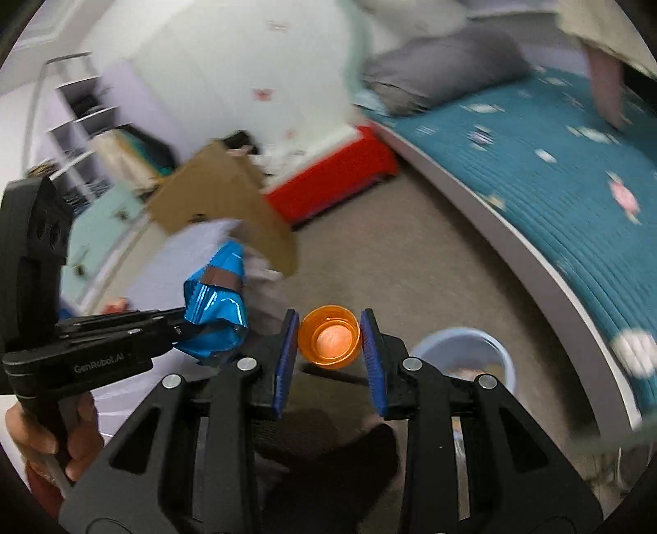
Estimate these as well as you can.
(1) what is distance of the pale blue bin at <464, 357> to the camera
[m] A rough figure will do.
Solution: 0.57 m
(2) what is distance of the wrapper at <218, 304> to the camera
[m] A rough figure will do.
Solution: 0.15 m
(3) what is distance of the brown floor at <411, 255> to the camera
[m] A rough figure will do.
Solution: 1.08 m
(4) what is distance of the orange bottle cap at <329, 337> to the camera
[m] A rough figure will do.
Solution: 0.12 m
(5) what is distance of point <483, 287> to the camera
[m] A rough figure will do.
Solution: 0.78 m
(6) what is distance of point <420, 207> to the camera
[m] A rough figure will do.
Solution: 1.25 m
